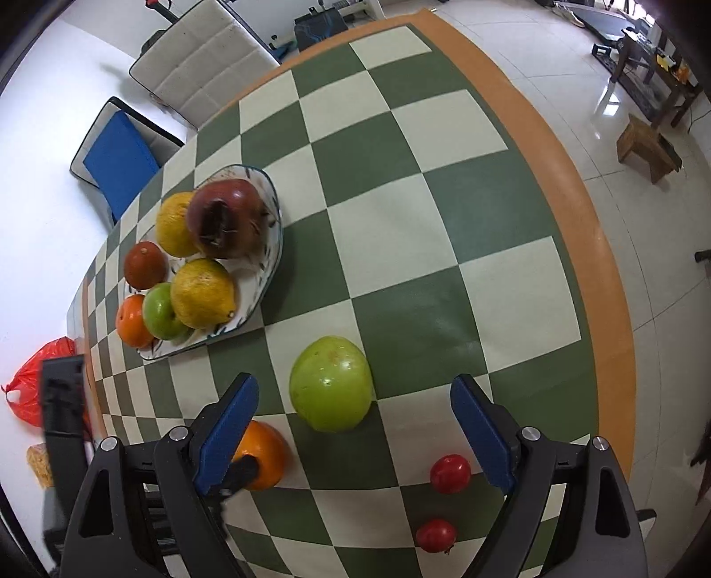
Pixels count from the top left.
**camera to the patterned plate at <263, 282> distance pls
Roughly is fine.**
20 centimetres

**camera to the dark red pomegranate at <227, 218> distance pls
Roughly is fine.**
17 centimetres

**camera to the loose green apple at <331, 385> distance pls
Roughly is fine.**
15 centimetres

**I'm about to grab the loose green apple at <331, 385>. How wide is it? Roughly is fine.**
5 centimetres

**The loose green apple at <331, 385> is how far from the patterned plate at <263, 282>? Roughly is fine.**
10 centimetres

